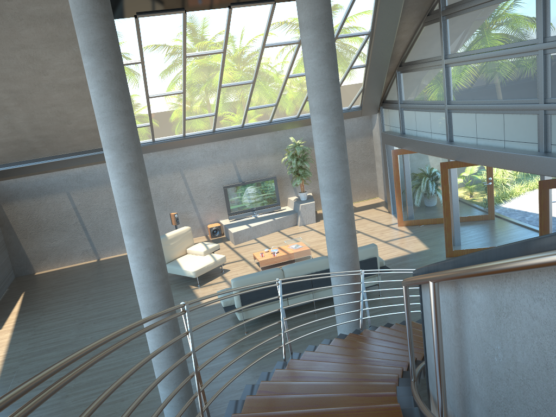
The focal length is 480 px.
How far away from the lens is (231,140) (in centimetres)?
1375

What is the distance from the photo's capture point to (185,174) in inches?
534

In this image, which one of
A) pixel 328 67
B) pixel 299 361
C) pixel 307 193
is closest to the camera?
pixel 299 361

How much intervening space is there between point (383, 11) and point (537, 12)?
9.43 ft

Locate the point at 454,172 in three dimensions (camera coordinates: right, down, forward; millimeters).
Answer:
(3444, -706, 9412)

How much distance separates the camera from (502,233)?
9604mm

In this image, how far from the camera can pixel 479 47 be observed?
27.8 feet

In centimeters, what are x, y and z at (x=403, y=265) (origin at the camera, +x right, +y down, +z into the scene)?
(255, 116, 977)

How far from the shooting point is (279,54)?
9.74m

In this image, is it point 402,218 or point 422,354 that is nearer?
point 422,354

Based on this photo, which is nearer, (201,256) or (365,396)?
(365,396)

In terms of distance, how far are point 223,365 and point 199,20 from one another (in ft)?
18.3

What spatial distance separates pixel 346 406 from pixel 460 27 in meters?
8.17

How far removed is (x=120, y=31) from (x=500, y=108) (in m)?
6.44

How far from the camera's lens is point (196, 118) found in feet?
37.3

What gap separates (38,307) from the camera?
1047 cm

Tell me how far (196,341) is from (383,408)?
570 cm

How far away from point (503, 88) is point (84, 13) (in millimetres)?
6636

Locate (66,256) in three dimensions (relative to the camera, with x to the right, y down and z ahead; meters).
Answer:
(-5.74, 1.29, 13.06)

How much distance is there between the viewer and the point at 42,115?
963 centimetres

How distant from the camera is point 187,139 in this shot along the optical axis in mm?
12220

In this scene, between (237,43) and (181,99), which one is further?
(181,99)

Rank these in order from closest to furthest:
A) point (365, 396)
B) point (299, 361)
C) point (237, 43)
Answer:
point (365, 396), point (299, 361), point (237, 43)
